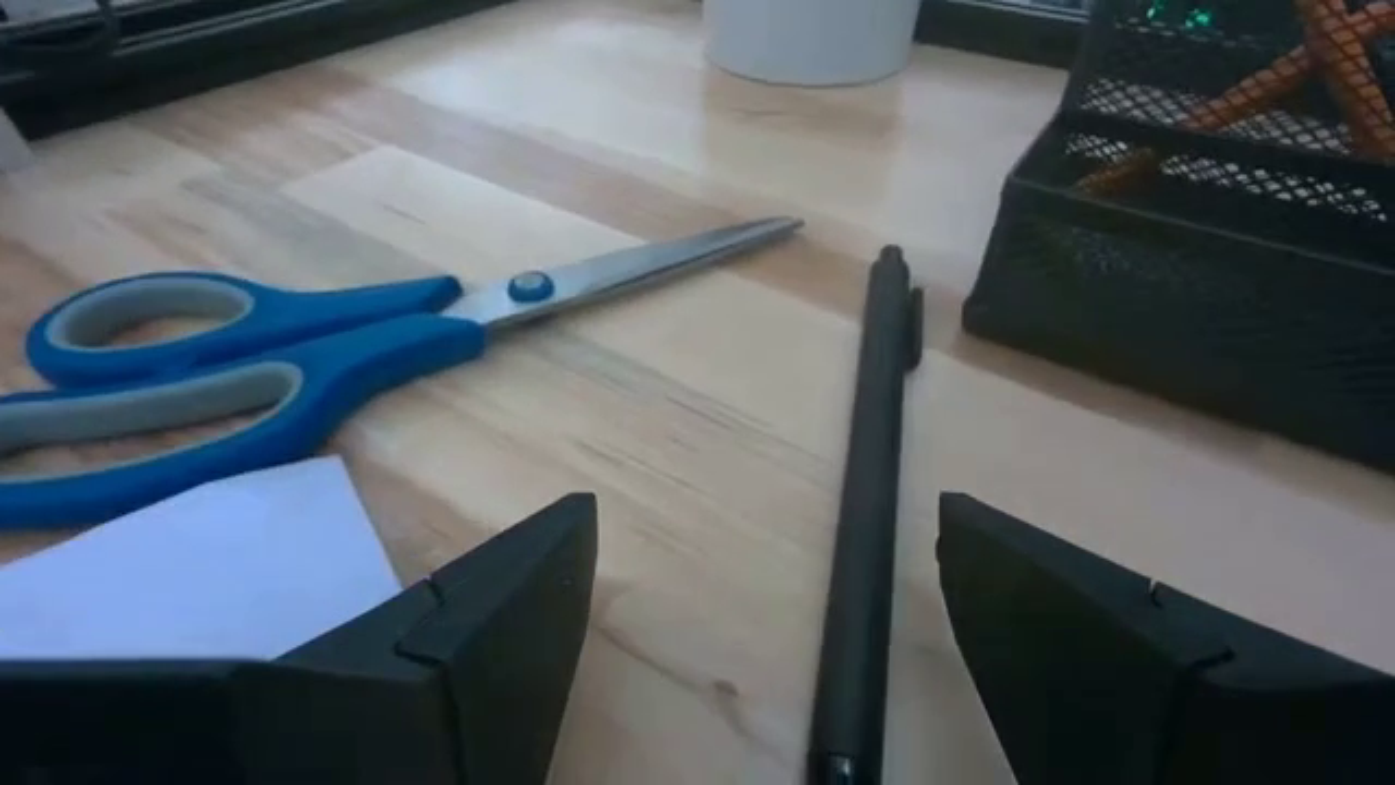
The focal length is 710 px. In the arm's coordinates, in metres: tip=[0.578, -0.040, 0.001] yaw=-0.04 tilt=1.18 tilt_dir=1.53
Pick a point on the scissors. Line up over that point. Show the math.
Scissors: at (308, 349)
Where the gripper would land: (761, 571)
Gap right in the image: about -0.094 m
Gap up in the image: about 0.048 m
Image right, in the arm's axes = (cos(yaw), sin(yaw)) = (cos(-0.04), sin(-0.04)) = (0.999, -0.040)
Image up, in the arm's axes = (-sin(yaw), cos(yaw)) = (0.040, 0.999)
Move = gap right * image right + gap up * image up = -0.094 * (0.999, -0.040) + 0.048 * (0.040, 0.999) = (-0.092, 0.052) m
Target = tip + move = (0.578, -0.040) + (-0.092, 0.052) = (0.486, 0.012) m
Distance to move = sqrt((-0.092)^2 + 0.052^2) = 0.106 m
Lined up already (within 0.02 m)? 0.106 >= 0.02, so no
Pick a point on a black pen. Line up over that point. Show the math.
Black pen: at (851, 694)
Where the gripper would land: (761, 571)
Gap right in the image: about 0.011 m
Gap up in the image: about -0.024 m
Image right, in the arm's axes = (cos(yaw), sin(yaw)) = (cos(-0.04), sin(-0.04)) = (0.999, -0.040)
Image up, in the arm's axes = (-sin(yaw), cos(yaw)) = (0.040, 0.999)
Move = gap right * image right + gap up * image up = 0.011 * (0.999, -0.040) + (-0.024) * (0.040, 0.999) = (0.010, -0.024) m
Target = tip + move = (0.578, -0.040) + (0.010, -0.024) = (0.588, -0.064) m
Distance to move = sqrt(0.010^2 + (-0.024)^2) = 0.026 m
Lined up already (within 0.02 m)? 0.026 >= 0.02, so no
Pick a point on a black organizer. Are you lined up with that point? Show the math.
Black organizer: at (1189, 271)
Where the gripper would land: (761, 571)
Gap right in the image: about 0.084 m
Gap up in the image: about 0.050 m
Image right, in the arm's axes = (cos(yaw), sin(yaw)) = (cos(-0.04), sin(-0.04)) = (0.999, -0.040)
Image up, in the arm's axes = (-sin(yaw), cos(yaw)) = (0.040, 0.999)
Move = gap right * image right + gap up * image up = 0.084 * (0.999, -0.040) + 0.050 * (0.040, 0.999) = (0.086, 0.047) m
Target = tip + move = (0.578, -0.040) + (0.086, 0.047) = (0.664, 0.007) m
Distance to move = sqrt(0.086^2 + 0.047^2) = 0.098 m
Lined up (within 0.02 m)? 0.098 >= 0.02, so no
